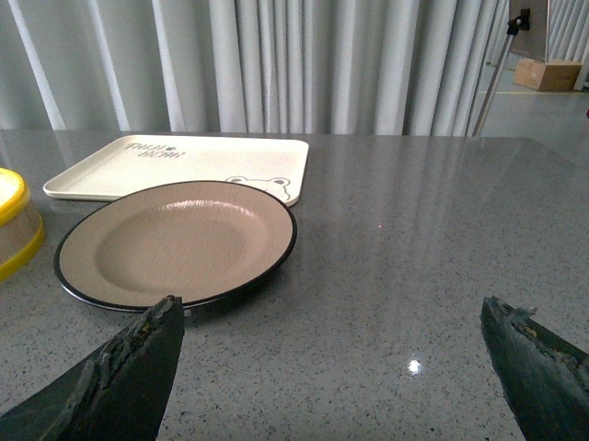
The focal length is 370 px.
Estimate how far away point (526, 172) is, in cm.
61.1
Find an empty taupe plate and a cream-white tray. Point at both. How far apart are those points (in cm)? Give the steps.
Empty taupe plate: pixel (176, 241), depth: about 39.0 cm
Cream-white tray: pixel (176, 166), depth: about 62.1 cm
Gap across the image: about 13.9 cm
Depth gap = 62.1 - 39.0 = 23.1 cm
Straight-line distance = sqrt(gap across the image^2 + depth gap^2) = sqrt(13.9^2 + 23.1^2) = 27.0 cm
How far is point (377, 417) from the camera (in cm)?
24.3
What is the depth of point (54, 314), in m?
0.322
